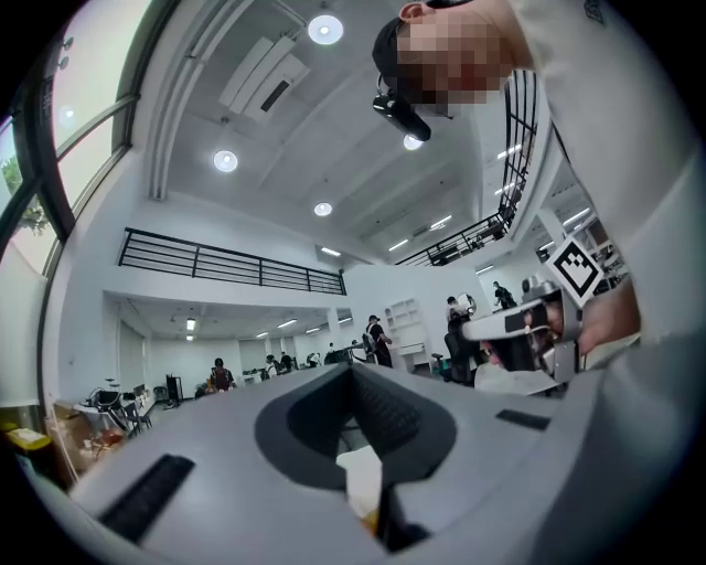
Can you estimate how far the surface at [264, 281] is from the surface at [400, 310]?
372.7 centimetres.
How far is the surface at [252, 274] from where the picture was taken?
371.1 centimetres.
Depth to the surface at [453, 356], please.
168.0 centimetres.
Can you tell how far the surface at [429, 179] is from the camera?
538.6 centimetres.
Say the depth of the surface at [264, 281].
391.6 centimetres.
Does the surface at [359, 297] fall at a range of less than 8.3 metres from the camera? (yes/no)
Yes.
